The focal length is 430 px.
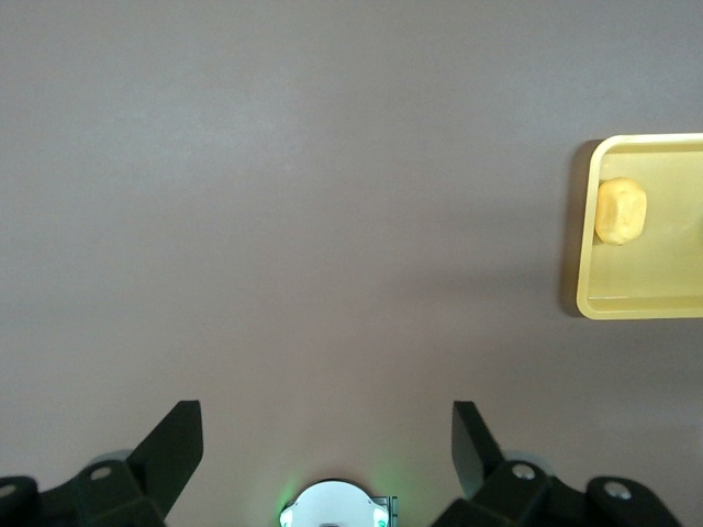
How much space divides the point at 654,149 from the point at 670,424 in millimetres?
437

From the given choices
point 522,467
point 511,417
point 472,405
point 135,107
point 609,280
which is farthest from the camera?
point 511,417

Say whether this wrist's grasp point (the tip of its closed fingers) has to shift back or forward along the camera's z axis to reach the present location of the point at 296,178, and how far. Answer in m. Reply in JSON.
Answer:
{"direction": "forward", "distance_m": 0.448}

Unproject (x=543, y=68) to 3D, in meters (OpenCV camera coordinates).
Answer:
(0.254, -0.269, 0.569)

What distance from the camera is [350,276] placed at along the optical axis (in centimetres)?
64.3

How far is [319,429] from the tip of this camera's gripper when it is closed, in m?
0.58

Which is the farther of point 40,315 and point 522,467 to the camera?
point 40,315

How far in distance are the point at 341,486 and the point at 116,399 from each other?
0.40m

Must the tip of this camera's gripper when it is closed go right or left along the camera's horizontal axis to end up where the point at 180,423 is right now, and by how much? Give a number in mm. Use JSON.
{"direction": "left", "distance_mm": 44}

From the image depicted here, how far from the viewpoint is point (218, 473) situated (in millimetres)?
728

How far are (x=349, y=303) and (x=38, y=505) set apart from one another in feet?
1.83

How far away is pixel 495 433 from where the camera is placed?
69.4cm

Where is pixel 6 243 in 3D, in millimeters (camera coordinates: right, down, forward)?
(-535, -38, 647)

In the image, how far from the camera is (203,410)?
70.1 centimetres

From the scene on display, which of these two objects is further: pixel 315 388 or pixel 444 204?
pixel 315 388

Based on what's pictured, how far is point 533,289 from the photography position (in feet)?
2.10

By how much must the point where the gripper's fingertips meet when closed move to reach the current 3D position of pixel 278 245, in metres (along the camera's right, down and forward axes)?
(-0.103, -0.096, 0.471)

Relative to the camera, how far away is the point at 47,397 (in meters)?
0.70

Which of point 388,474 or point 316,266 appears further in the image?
point 388,474

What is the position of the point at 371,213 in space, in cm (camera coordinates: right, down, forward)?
(2.5, -7.9, 62.0)

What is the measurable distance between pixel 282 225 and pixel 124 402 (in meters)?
0.41

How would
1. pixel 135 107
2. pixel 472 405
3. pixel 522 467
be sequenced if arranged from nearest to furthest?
pixel 522 467 < pixel 472 405 < pixel 135 107

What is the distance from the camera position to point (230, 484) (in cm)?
73.2

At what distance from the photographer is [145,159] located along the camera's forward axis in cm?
61.2

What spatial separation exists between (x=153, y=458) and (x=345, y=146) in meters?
0.54

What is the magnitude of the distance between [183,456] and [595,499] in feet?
0.38

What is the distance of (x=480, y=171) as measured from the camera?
1.978 feet
